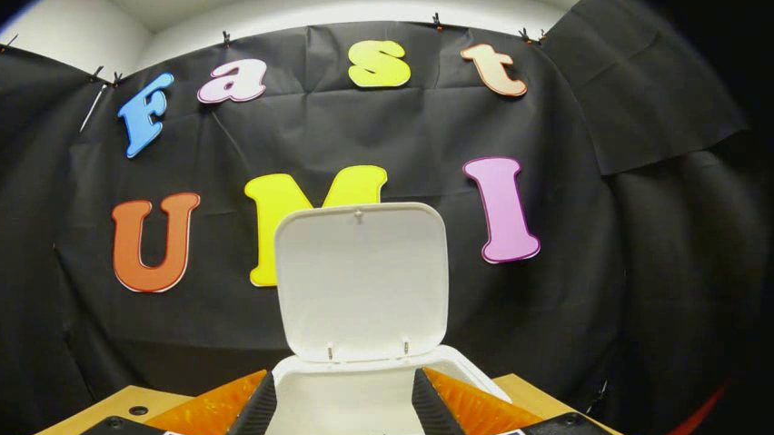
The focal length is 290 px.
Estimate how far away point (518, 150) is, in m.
0.64
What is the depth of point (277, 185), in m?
0.65
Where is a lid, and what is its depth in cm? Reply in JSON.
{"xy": [363, 277], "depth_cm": 29.4}
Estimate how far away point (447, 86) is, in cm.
68.0
